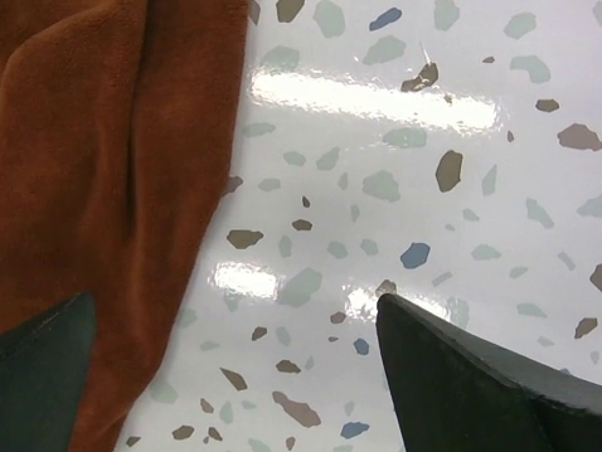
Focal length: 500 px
### Can you confirm the jaws are lined up with the brown cloth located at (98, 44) to within 2.7 cm?
nope

### Robot, how far forward along the approach axis is the brown cloth from your fingertips? A rough figure will do.
13 cm

